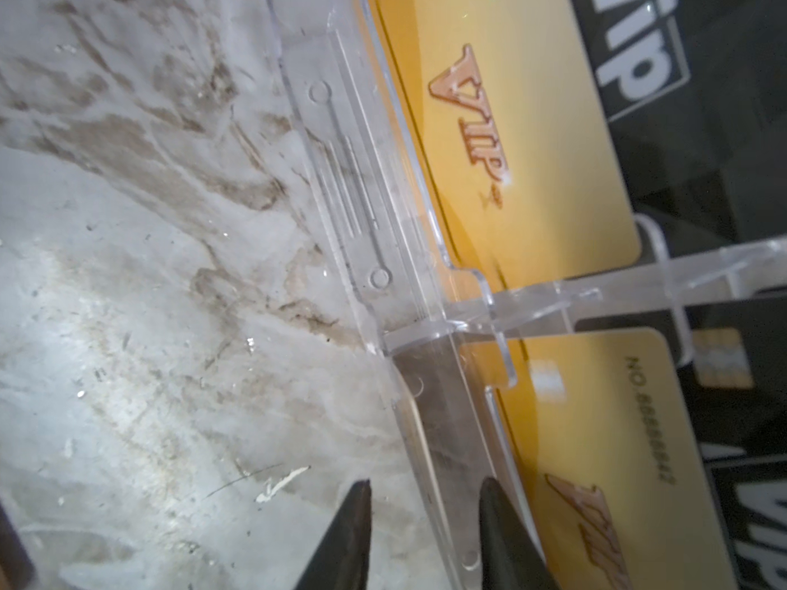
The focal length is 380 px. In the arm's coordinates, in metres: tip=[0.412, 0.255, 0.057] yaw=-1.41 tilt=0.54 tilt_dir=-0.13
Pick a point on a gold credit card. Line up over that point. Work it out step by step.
Gold credit card: at (472, 17)
Spot straight below the gripper: (409, 447)
Error right in the image ~ 0.005 m
Error up in the image ~ 0.105 m
Image right, in the arm's axes = (cos(yaw), sin(yaw)) = (cos(-1.41), sin(-1.41)) = (0.160, -0.987)
Image up, in the arm's axes = (-sin(yaw), cos(yaw)) = (0.987, 0.160)
Move = error right * image right + error up * image up = 0.005 * (0.160, -0.987) + 0.105 * (0.987, 0.160) = (0.104, 0.012) m
New position = tip + move = (0.412, 0.255) + (0.104, 0.012) = (0.516, 0.267) m
Distance to move = sqrt(0.104**2 + 0.012**2) = 0.105 m
Lined up before moving (within 0.02 m)? 0.105 >= 0.02, so no
